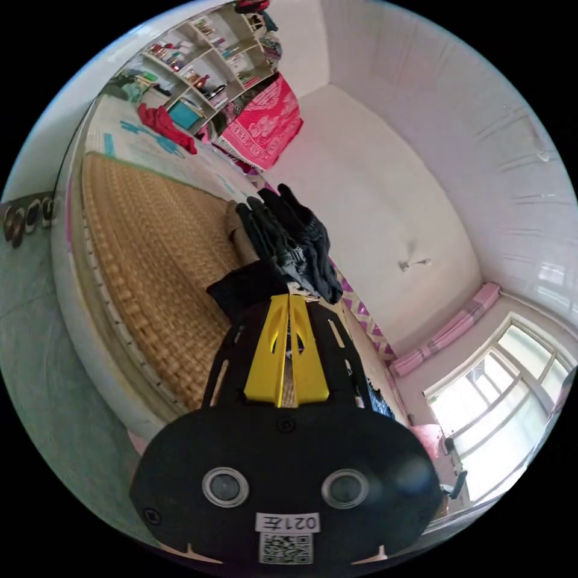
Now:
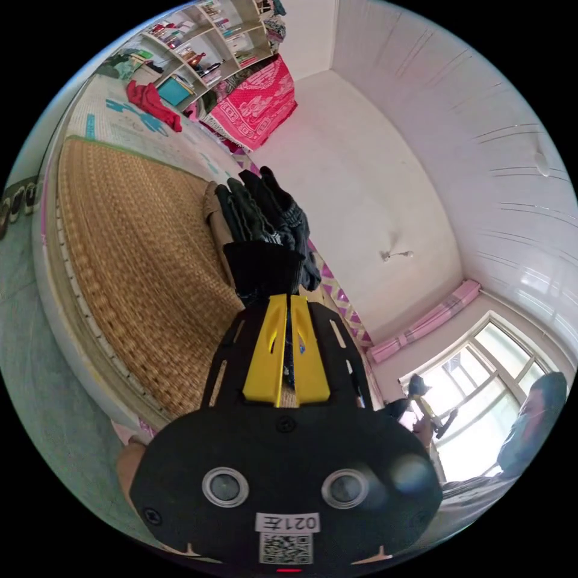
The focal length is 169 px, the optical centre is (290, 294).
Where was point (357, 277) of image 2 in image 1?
[376, 290]
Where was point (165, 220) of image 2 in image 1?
[192, 236]
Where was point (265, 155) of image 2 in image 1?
[278, 174]
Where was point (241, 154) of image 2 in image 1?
[255, 174]
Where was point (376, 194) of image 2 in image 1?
[389, 204]
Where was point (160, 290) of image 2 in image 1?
[191, 301]
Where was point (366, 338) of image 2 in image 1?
[388, 351]
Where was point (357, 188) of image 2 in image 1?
[370, 200]
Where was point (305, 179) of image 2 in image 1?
[319, 195]
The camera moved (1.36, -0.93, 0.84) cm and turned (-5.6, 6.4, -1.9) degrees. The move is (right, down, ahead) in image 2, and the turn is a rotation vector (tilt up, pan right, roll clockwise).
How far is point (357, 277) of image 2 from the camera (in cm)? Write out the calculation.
In image 1: (376, 290)
Lens distortion: too large to triangulate
Depth ≈ 253.4 cm
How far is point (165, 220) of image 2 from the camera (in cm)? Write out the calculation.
In image 1: (192, 236)
Lens distortion: too large to triangulate
Depth ≈ 26.2 cm
